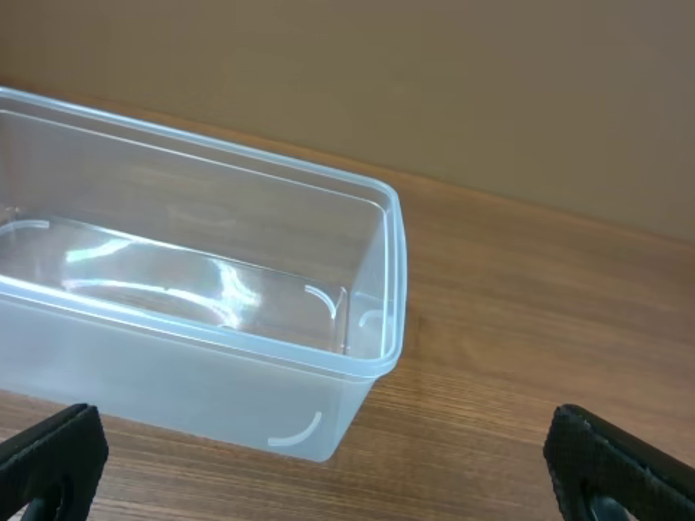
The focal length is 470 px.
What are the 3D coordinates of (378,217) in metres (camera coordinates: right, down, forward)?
(0.023, -0.032, 0.349)

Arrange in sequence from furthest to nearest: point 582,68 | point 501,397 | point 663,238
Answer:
1. point 663,238
2. point 582,68
3. point 501,397

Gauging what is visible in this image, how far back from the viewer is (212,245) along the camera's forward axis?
39.3cm

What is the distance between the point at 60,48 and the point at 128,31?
3.83 inches

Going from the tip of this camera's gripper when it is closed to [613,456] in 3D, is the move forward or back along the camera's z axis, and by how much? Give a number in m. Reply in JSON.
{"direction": "back", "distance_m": 0.019}

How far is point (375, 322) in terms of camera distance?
0.250 meters

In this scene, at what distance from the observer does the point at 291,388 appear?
218mm

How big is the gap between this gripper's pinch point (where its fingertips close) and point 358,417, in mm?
214

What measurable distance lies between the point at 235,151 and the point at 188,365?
18.1 cm

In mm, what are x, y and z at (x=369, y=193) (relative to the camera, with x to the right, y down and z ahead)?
(16, -49, 343)

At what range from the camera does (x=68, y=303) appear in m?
0.200

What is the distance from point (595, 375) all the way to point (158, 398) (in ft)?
1.094

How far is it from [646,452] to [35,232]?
0.417 metres

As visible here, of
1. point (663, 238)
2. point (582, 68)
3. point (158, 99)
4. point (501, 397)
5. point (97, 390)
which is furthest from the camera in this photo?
point (663, 238)

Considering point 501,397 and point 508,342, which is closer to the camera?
point 501,397

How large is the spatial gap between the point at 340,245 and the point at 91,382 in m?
0.203

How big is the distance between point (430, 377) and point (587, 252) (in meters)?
0.325

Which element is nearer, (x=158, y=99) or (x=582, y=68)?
(x=582, y=68)

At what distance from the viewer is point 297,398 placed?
0.224 meters

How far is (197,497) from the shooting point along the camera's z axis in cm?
23.5

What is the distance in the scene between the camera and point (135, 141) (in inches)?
13.44

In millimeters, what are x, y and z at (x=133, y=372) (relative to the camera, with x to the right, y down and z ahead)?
(-104, 55, 225)

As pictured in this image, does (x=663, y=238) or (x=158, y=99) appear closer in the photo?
(x=158, y=99)

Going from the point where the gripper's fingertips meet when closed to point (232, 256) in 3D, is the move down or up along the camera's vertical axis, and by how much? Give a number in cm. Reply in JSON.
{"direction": "up", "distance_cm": 3.7}

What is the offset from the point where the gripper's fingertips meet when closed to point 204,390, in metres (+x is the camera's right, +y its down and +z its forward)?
(-0.065, 0.029, 0.130)

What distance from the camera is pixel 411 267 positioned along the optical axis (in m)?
0.449

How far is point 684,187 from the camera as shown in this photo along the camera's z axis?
2.031ft
